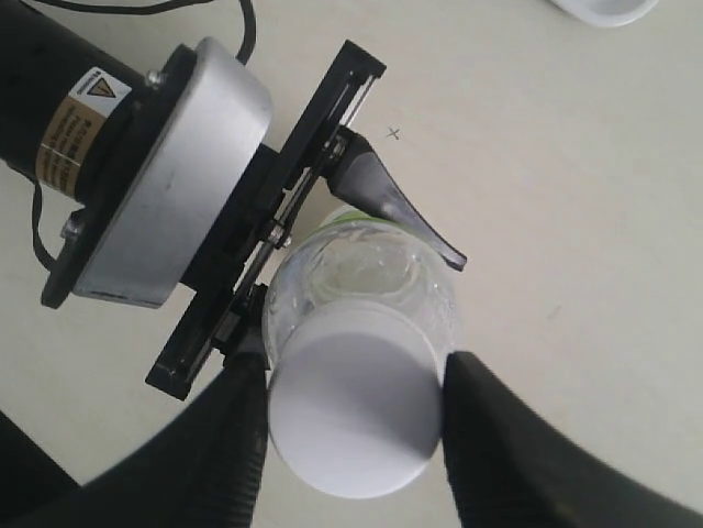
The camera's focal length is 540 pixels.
From where this photo was taken, how far away is pixel column 253, row 167, in centimetres? Answer in JSON.
Answer: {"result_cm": 20.5}
Checking: how far is pixel column 661, row 388 from my camera right now, in centimetres? Answer in JSON.
Answer: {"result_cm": 32.8}
Find the difference in distance from the camera, pixel column 214, row 344 versus pixel column 135, row 191. In centimetres, please. Answer in JSON.
Answer: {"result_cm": 9.8}
Need depth of pixel column 160, row 145 from the camera. In centimetres, please. Answer in JSON.
Answer: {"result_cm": 13.6}
Pick the nearer of pixel column 331, row 371 and pixel column 580, row 435. Answer in JSON.
Answer: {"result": "pixel column 331, row 371"}
Between pixel column 214, row 344 and pixel column 331, row 371, what's the distance, in centimetres? Answer in JSON.
Answer: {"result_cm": 13.2}
